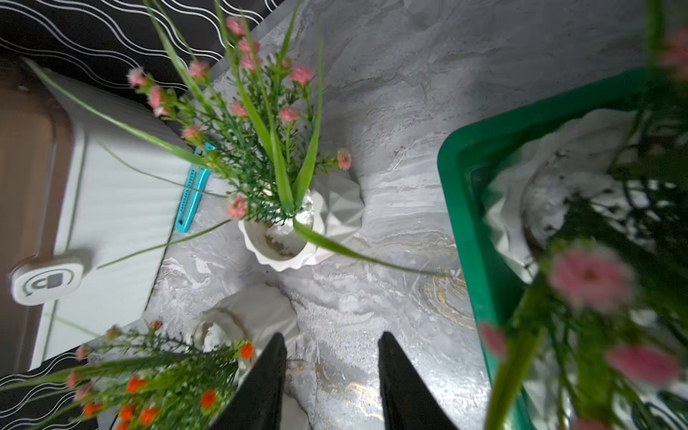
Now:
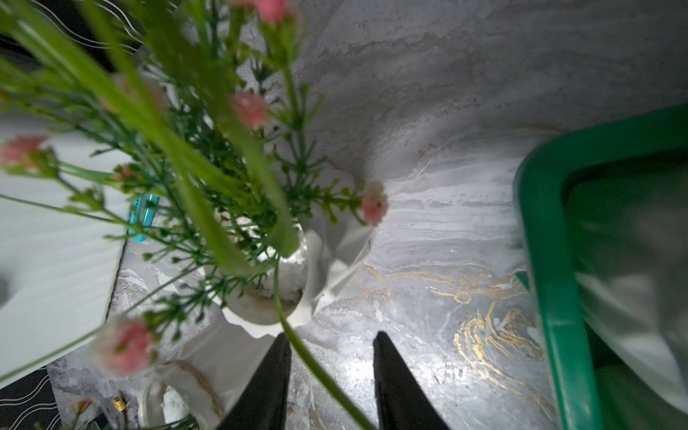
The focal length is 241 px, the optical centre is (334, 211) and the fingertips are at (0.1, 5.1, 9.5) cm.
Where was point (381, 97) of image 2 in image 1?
[367, 115]
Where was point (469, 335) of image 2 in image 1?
[435, 285]
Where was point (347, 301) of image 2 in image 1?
[345, 267]
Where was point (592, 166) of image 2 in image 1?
[473, 146]
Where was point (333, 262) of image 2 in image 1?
[330, 216]
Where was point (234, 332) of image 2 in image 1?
[259, 294]
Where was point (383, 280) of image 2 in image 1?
[371, 248]
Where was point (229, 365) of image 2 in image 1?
[255, 313]
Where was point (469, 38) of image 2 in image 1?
[424, 76]
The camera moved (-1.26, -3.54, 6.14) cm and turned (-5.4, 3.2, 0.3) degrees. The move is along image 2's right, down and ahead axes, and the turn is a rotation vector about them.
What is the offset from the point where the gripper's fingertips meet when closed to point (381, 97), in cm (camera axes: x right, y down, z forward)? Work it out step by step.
In image 1: (367, 115)
Lens distortion: small
Corrected for the turn = (367, 115) rotated by (5.4, -3.2, -0.3) degrees = (354, 88)
Shift in x = 354 - 381 = -27 px
Pixels from centre = 354 - 334 = 20 px
Depth = (focal length * move right - pixels from centre * move ahead) / shift = (241 * (-1.26) - 20 * 6.14) / (-27) = (-303.66 - 122.8) / (-27) = -426.46 / (-27) = 15.8 cm
Right of the camera: about 3.0 cm
Down from the camera: about -7.0 cm
Offset = (right, down, depth) - fingertips = (3.0, -7.0, 15.8) - (0.1, 5.1, 9.5) = (2.9, -12.1, 6.3) cm
Is that point where the fingertips would close? no
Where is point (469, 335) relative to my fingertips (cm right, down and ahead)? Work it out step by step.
In image 1: (435, 285)
Lens distortion: small
Corrected for the turn = (435, 285) rotated by (5.4, -3.2, -0.3) degrees = (418, 259)
Shift in y = 259 - 335 = -76 px
Pixels from centre = 259 - 211 = 48 px
Depth = (focal length * move down - pixels from centre * move ahead) / shift = (241 * (-3.54) - 48 * 6.14) / (-76) = (-853.14 - 294.72) / (-76) = -1147.86 / (-76) = 15.1 cm
Right of the camera: about 8.5 cm
Down from the camera: about 7.3 cm
Offset = (right, down, depth) - fingertips = (8.5, 7.3, 15.1) - (0.1, 5.1, 9.5) = (8.4, 2.2, 5.6) cm
Is that point where the fingertips would close? no
